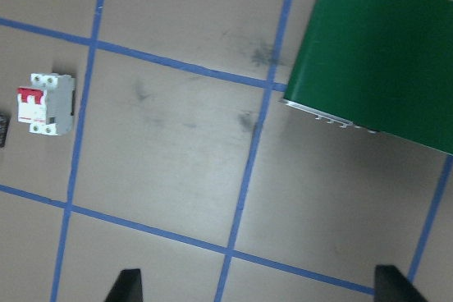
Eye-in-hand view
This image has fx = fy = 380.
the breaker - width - 3 inches
